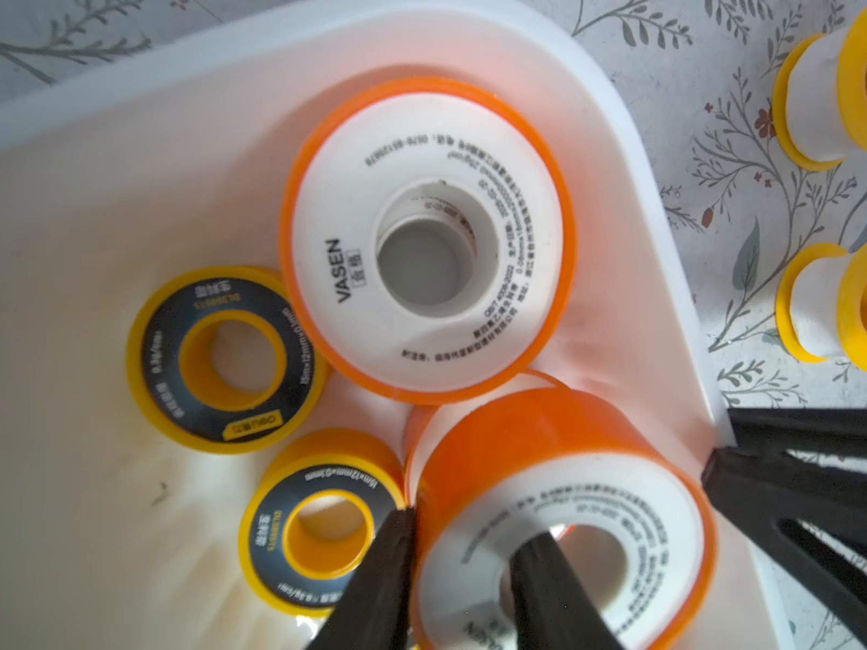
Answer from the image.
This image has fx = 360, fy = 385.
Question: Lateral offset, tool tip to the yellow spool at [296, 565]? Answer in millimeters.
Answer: Left by 58 mm.

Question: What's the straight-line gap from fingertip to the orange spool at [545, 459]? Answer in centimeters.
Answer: About 3.9 cm.

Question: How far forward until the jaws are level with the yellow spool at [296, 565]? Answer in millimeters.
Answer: About 11 mm.

